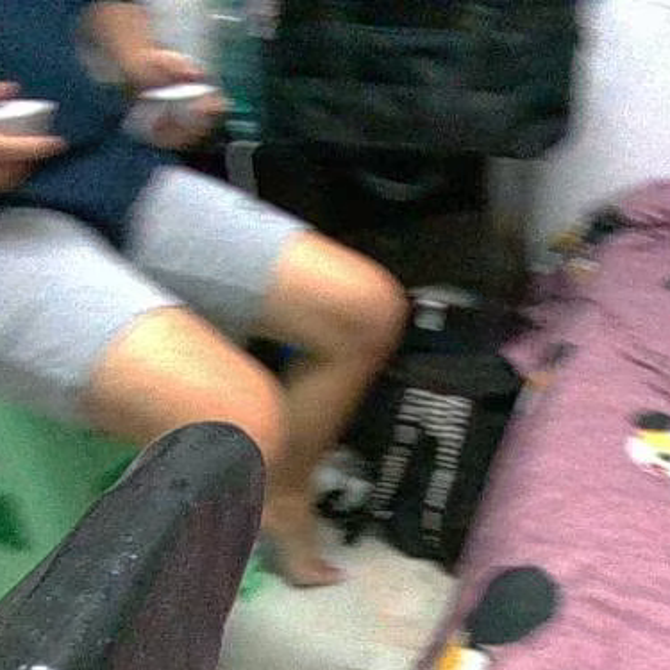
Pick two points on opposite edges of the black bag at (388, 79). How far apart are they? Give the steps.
Real size ≈ 43.6 cm
Edge pixels: (267, 79), (570, 79)
Size in the image = 570 − 267 = 303 px
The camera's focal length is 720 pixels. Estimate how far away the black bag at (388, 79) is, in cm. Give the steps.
Depth = focal length × real size ÷ size in the image = 720 × 43.6 ÷ 303 = 103.6 cm
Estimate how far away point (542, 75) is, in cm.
95.9
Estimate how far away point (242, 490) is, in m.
0.095
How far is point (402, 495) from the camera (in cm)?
120.6
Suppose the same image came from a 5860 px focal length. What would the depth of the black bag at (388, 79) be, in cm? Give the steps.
Depth = focal length × real size ÷ size in the image = 5860 × 43.6 ÷ 303 = 843.2 cm
